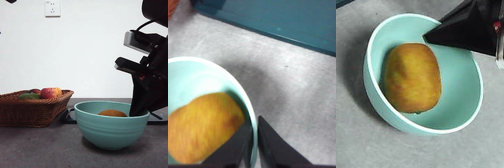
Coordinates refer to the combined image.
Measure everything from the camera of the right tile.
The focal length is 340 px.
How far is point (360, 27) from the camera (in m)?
0.365
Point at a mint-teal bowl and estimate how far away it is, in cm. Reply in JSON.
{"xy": [466, 98], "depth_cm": 33.5}
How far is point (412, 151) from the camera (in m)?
0.340
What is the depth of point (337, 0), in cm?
36.0
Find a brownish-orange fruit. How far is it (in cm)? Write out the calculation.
Pixel: (412, 79)
Edge pixels: (412, 43), (412, 112)
Size in the image = 112 - 43 = 69 px
True size ≈ 6.7 cm
Depth = focal length * true size / size in the image = 340 * 6.7 / 69 = 33.0 cm
